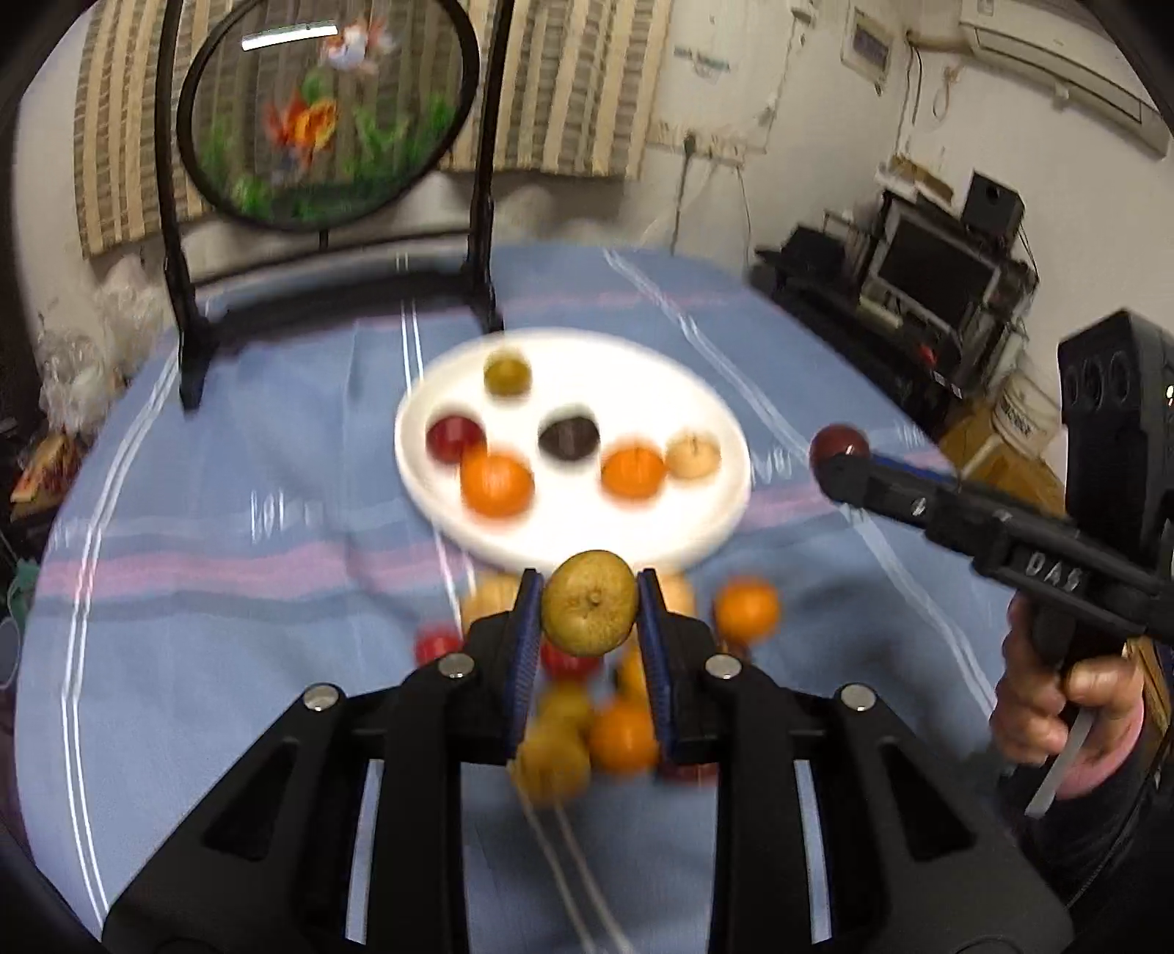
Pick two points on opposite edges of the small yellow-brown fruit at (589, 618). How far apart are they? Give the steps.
Real span ≈ 2.8 cm
Edge pixels: (589, 550), (589, 657)
Apparent span = 657 - 550 = 107 px
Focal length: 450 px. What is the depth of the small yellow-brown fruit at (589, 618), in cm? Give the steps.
Distance from the camera = focal length * real span / apparent span = 450 * 2.8 / 107 = 11.8 cm
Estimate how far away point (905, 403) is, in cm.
90.4
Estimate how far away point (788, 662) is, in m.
0.235
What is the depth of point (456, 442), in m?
0.283
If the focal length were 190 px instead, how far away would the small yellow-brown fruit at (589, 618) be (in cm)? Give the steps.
Distance from the camera = focal length * real span / apparent span = 190 * 2.8 / 107 = 5.0 cm
